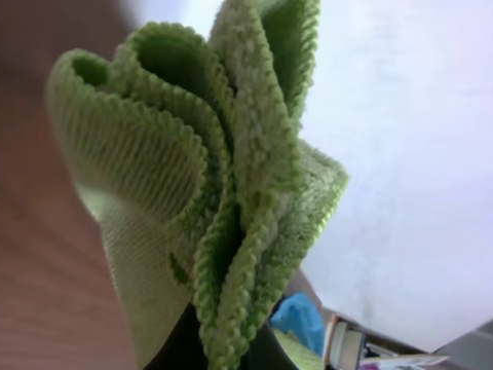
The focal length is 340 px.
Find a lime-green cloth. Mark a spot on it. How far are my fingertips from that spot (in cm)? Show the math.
Where the fingertips would meet: pixel (216, 303), depth ~ 9.5 cm
Lime-green cloth: pixel (206, 188), depth ~ 8.8 cm
Forward = object depth - fingertip depth = 8.8 - 9.5 = -0.7 cm
Right of the fingertips ~ -0.2 cm
Down from the fingertips ~ -3.3 cm
Straight-line distance = sqrt(forward**2 + right**2 + down**2) = sqrt((-0.7)**2 + (-0.2)**2 + (-3.3)**2) = 3.4 cm
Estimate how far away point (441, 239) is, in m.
0.435
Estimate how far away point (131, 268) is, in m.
0.117
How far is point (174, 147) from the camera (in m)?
0.090
